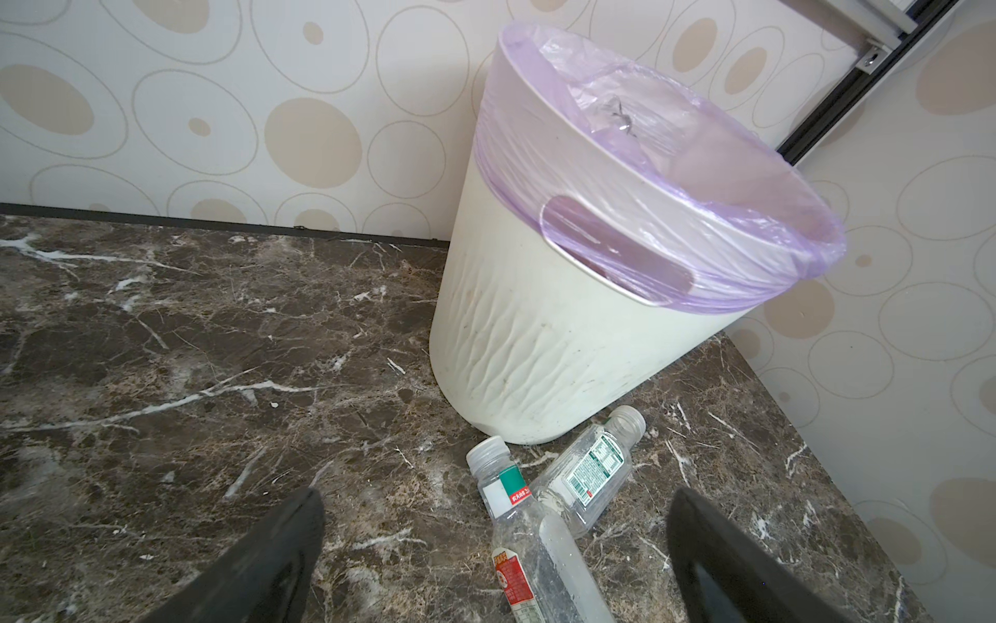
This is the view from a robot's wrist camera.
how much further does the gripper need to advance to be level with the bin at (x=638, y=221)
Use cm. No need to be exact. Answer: The approach depth from the fingertips to the bin at (x=638, y=221) is about 11 cm.
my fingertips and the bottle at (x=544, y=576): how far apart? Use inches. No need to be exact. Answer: The bottle at (x=544, y=576) is located 9 in from the end effector's fingertips.
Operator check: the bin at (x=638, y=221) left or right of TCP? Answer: To line up with the bin at (x=638, y=221), the gripper must shift right.
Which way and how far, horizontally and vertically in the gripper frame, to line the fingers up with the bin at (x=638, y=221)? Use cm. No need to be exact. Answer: Aligning the claw with the bin at (x=638, y=221) in the tool frame takes 7 cm right and 5 cm up.
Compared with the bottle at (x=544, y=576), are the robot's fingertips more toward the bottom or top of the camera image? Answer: The robot's fingertips are closer to the top edge than the bottle at (x=544, y=576).
